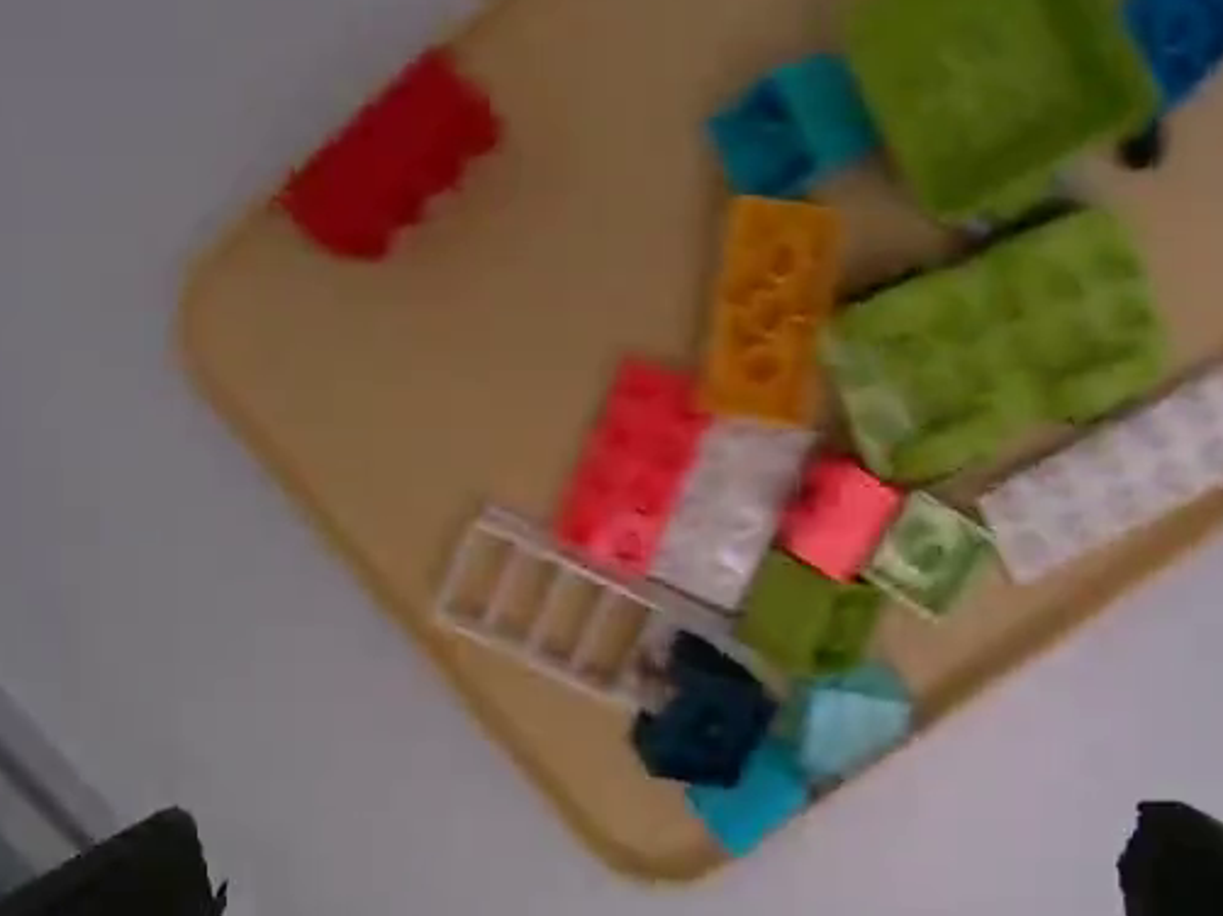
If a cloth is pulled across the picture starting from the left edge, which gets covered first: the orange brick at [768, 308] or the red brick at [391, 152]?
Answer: the red brick
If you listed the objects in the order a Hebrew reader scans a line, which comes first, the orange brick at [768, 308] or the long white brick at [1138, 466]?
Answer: the long white brick
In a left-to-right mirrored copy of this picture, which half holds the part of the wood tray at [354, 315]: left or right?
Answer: right
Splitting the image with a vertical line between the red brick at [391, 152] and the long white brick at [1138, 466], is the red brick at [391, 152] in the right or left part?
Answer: left
